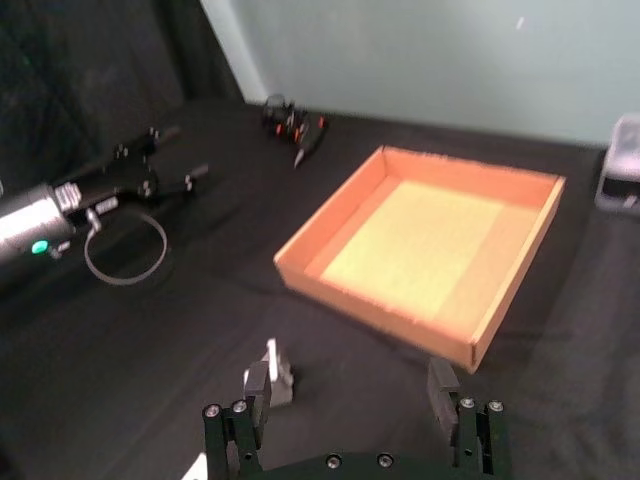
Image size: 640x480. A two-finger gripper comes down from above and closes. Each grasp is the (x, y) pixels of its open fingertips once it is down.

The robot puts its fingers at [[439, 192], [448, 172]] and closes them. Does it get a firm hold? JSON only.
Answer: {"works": true}

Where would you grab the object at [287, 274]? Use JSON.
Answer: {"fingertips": [[491, 262], [555, 282]]}

